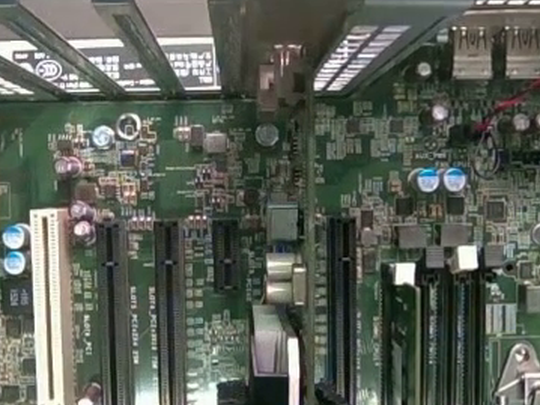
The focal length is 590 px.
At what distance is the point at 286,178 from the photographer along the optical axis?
21.5cm

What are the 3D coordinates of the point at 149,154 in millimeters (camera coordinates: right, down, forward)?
(-43, -17, 212)

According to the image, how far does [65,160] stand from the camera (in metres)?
0.21

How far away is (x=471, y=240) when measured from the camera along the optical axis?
0.22 meters

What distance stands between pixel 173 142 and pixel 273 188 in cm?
3.9

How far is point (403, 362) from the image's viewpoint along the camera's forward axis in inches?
8.49

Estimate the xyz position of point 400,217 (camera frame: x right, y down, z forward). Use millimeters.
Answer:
(47, 6, 217)

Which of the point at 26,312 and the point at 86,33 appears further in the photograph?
the point at 26,312

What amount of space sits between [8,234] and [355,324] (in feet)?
0.42

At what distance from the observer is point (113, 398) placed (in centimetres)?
21.2

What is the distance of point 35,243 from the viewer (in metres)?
0.20

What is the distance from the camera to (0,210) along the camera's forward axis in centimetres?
20.9

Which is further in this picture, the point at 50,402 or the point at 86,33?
the point at 50,402

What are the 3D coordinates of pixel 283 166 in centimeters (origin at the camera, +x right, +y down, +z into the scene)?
(0.5, -1.3, 21.5)

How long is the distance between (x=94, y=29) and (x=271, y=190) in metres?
0.10

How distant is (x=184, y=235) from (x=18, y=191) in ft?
0.20

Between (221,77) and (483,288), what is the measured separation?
12.1 centimetres

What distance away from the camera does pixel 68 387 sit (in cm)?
20.5

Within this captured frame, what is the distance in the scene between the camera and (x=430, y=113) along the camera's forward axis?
0.21m

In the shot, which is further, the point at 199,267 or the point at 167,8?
the point at 199,267
